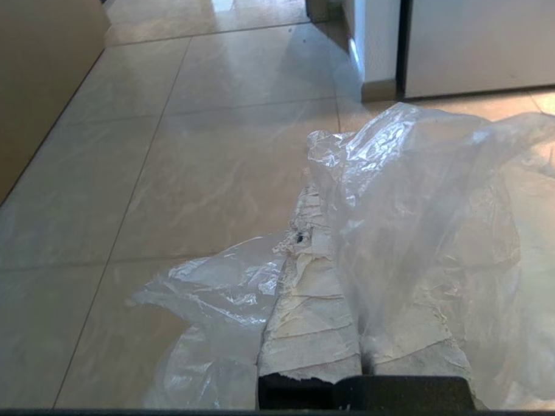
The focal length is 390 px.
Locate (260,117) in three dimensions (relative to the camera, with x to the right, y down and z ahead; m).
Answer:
(-0.056, -0.303, 1.325)

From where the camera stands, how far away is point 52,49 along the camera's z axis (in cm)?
150.7

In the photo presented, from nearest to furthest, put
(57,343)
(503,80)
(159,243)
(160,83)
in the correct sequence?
(57,343)
(159,243)
(503,80)
(160,83)

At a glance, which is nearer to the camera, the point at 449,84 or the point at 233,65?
the point at 449,84

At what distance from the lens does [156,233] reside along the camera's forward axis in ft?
3.429

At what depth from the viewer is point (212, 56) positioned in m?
1.668

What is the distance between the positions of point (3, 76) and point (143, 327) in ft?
3.128

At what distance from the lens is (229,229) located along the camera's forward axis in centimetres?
101.5

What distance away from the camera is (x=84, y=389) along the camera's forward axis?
79.4 centimetres

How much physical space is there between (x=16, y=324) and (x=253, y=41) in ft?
4.433

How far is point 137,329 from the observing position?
86.2 centimetres

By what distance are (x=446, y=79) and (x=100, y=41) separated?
150.8 centimetres

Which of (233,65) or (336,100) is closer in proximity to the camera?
(336,100)

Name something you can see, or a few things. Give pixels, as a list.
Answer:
- trash bag [464, 235]

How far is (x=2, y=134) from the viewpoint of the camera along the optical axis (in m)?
1.239

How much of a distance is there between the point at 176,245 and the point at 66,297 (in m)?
0.273

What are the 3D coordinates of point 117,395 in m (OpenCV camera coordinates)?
(-0.308, 0.362, 0.776)

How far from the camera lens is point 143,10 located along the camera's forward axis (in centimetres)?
213.2
